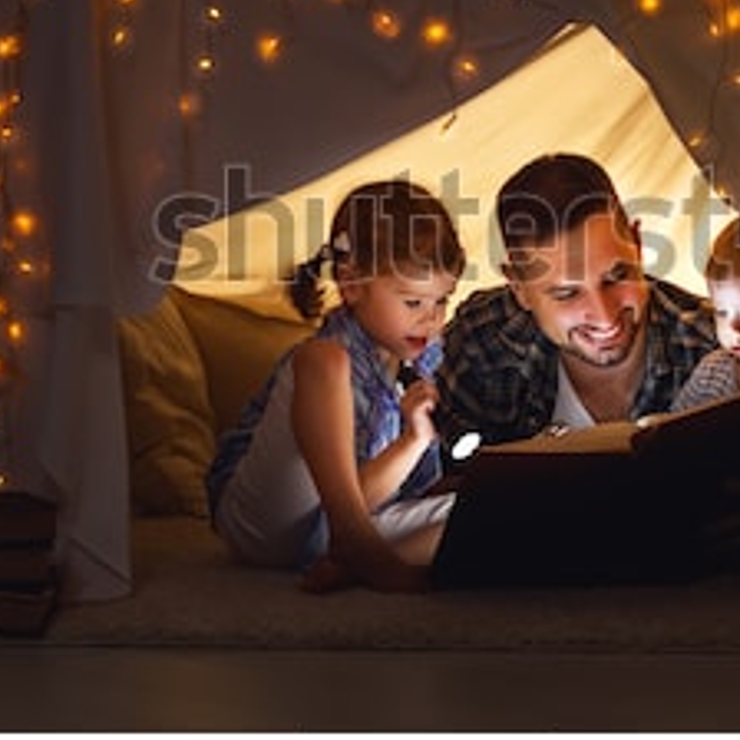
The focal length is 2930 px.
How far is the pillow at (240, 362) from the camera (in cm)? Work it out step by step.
Edge pixels: (220, 298), (220, 435)
Actual size ≈ 19.6 cm
Size in pixels = 435 - 298 = 137 px
Distance from the camera = focal length · actual size / size in pixels = 2930 · 19.6 / 137 = 419.2 cm
